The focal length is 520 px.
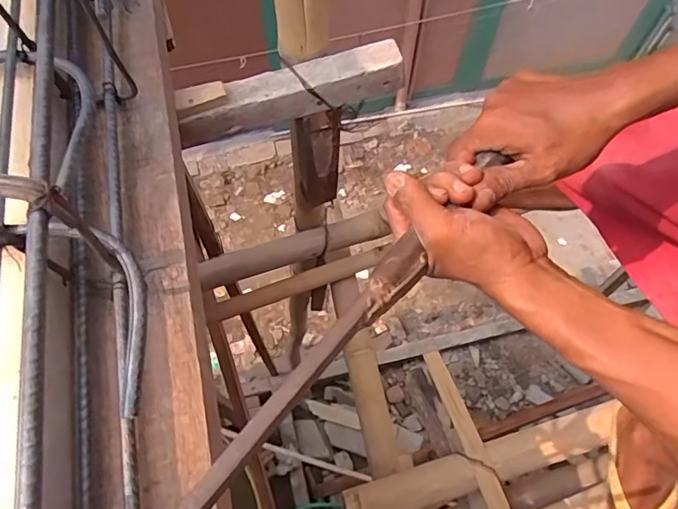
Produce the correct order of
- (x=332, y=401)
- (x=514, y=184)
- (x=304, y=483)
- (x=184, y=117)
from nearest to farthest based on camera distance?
1. (x=514, y=184)
2. (x=184, y=117)
3. (x=304, y=483)
4. (x=332, y=401)

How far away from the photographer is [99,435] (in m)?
0.360

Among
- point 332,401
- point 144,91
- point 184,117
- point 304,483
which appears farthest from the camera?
point 332,401

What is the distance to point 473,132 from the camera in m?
0.374

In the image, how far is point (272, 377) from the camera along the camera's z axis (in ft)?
9.173

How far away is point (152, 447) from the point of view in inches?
14.09

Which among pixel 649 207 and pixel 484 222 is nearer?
pixel 484 222

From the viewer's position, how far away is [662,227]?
535mm

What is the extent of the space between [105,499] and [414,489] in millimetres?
516

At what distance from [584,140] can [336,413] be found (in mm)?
2527

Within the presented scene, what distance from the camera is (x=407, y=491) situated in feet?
2.458

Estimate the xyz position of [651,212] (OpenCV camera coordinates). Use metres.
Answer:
(0.324, -0.044, 0.535)

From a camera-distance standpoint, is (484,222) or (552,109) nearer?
(484,222)

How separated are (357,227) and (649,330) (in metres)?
0.727

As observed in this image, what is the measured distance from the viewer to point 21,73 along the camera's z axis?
0.432 meters

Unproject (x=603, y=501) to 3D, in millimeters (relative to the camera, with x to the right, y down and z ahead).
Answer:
(371, 346, 732)

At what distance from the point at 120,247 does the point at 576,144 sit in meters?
0.311

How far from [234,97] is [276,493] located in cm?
226.1

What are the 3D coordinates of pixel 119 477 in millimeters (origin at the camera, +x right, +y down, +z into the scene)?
(-151, 153, 356)

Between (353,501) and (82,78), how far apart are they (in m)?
0.634

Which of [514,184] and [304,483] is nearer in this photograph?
[514,184]

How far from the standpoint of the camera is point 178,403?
373mm

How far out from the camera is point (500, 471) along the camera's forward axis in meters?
0.769
